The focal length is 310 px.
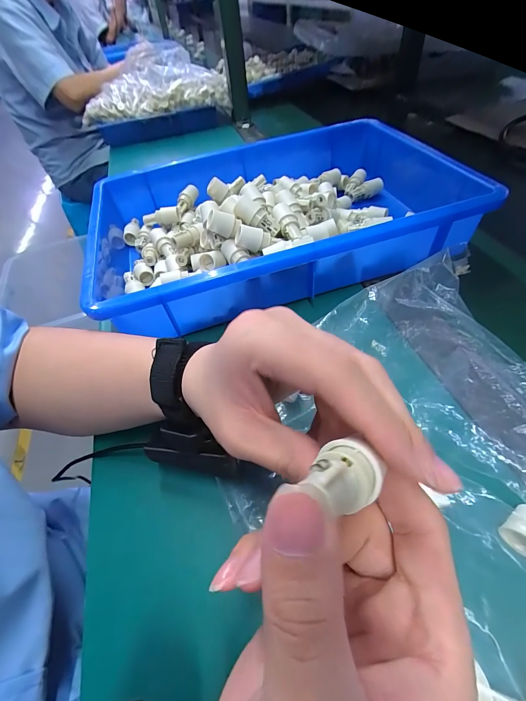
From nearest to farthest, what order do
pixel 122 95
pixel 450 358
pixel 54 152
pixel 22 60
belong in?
pixel 450 358 < pixel 122 95 < pixel 22 60 < pixel 54 152

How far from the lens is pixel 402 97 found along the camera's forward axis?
882 mm

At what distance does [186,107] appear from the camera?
779mm

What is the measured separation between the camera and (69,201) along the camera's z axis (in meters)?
1.262

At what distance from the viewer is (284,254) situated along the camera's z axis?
11.11 inches

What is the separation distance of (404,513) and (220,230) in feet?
0.939

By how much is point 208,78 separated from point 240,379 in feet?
3.132

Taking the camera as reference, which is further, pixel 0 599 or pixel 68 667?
pixel 68 667

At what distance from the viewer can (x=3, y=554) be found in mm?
196

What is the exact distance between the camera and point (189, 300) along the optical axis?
285 mm

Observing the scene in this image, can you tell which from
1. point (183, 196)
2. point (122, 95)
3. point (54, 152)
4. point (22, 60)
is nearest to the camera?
point (183, 196)

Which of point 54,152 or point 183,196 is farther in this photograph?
point 54,152

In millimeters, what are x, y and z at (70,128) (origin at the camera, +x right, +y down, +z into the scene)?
(-644, -743, 1033)

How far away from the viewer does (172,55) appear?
988 mm

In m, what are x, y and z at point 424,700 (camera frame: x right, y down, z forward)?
(0.045, 0.098, 0.086)

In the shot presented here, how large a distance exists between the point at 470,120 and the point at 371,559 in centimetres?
89.9

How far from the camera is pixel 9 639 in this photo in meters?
0.180

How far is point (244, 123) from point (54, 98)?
2.224 feet

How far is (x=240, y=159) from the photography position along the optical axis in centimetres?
47.0

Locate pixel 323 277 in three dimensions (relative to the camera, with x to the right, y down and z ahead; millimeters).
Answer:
(67, -81, 340)

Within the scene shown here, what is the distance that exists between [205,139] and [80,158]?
23.59 inches

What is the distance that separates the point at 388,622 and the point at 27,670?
0.709ft

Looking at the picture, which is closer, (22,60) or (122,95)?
(122,95)
